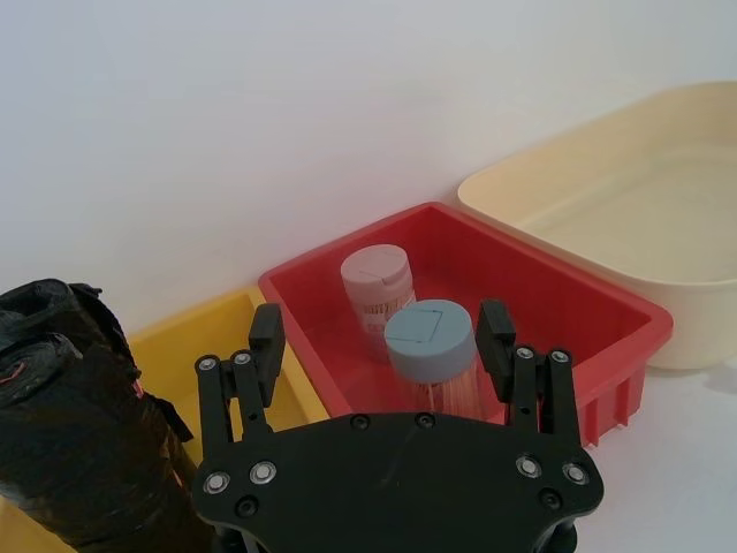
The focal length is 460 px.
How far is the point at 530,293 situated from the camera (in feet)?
1.11

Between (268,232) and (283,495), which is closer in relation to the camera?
(283,495)

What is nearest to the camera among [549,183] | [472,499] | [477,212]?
[472,499]

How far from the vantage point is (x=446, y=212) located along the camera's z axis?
1.358ft

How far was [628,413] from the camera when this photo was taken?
0.27 meters

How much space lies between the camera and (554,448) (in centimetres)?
11.1

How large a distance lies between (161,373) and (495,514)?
12.80 inches

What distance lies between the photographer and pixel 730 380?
0.939 feet

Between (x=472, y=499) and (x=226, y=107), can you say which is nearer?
(x=472, y=499)

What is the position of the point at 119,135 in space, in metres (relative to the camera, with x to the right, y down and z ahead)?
(-0.169, -0.097, 0.306)

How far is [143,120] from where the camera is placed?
310 millimetres

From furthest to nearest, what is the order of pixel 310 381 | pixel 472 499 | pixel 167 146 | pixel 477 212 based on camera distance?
1. pixel 477 212
2. pixel 167 146
3. pixel 310 381
4. pixel 472 499

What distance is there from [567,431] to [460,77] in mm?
368

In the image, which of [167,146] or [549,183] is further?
[549,183]

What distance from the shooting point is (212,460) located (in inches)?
4.34

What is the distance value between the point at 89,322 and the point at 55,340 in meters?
0.06

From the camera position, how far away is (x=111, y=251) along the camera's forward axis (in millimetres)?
327

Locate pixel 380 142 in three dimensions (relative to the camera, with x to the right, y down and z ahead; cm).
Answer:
(1.2, -12.0, 40.1)

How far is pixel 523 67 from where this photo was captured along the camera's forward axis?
17.48 inches

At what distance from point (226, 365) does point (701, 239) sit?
46.5cm

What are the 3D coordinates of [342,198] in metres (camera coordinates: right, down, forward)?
(-0.022, -0.070, 0.402)

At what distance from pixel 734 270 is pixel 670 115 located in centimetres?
26.4

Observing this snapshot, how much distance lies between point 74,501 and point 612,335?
0.29 m
